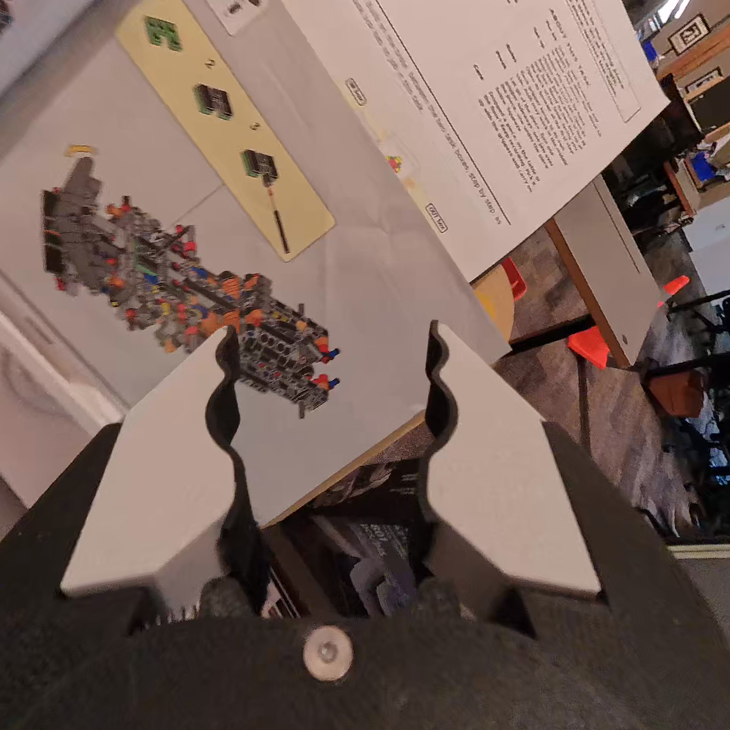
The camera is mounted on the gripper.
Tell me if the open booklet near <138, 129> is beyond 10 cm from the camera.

yes

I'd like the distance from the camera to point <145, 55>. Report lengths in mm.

182 mm

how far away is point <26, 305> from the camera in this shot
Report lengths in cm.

19.6 cm

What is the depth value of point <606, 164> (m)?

0.269 m

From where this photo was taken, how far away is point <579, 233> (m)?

1.404 m

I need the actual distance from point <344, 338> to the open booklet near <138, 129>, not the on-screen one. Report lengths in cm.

14.0 cm

